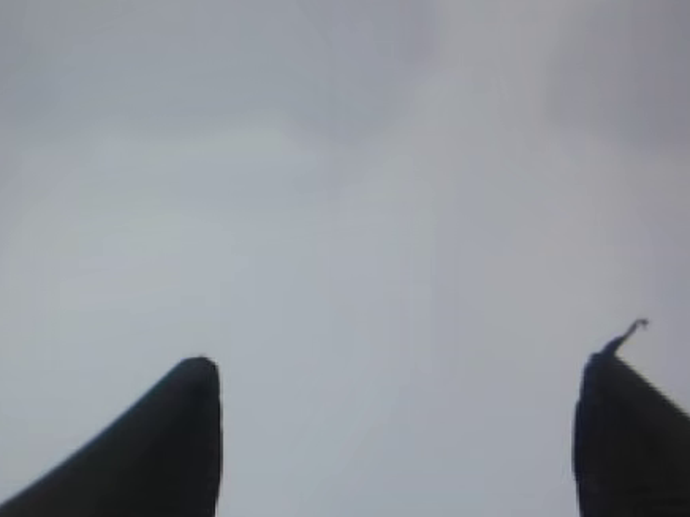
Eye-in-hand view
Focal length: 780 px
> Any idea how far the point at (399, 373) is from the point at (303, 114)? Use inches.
3.6 inches
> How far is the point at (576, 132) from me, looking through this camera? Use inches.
9.5 inches
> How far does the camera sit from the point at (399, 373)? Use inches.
10.4 inches
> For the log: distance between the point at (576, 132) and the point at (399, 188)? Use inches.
2.3 inches
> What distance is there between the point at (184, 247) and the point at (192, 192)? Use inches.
0.7 inches
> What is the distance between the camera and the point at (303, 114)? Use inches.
9.7 inches
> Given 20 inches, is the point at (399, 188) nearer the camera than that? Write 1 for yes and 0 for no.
1
